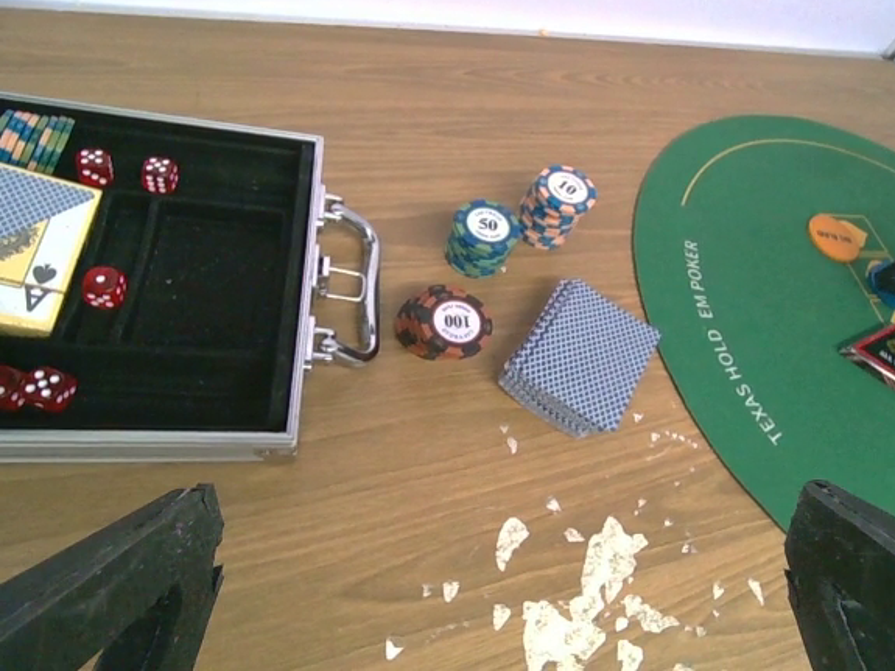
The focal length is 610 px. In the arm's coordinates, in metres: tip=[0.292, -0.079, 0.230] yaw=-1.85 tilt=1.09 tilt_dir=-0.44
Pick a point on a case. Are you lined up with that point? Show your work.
Case: pixel (192, 371)
Going straight down, the gripper lands at: (363, 663)
Offset right in the image ≈ -0.100 m
Offset up in the image ≈ 0.124 m
Image right, in the arm's axes = (cos(yaw), sin(yaw)) = (cos(-1.85), sin(-1.85)) = (-0.276, -0.961)
Image up, in the arm's axes = (-sin(yaw), cos(yaw)) = (0.961, -0.276)
Move = offset right × image right + offset up × image up = -0.100 × (-0.276, -0.961) + 0.124 × (0.961, -0.276) = (0.147, 0.062) m
Target = tip + move = (0.292, -0.079) + (0.147, 0.062) = (0.439, -0.017) m
Distance to move = √(0.147² + 0.062²) = 0.160 m
Lined up (within 0.02 m)? 0.160 ≥ 0.02, so no
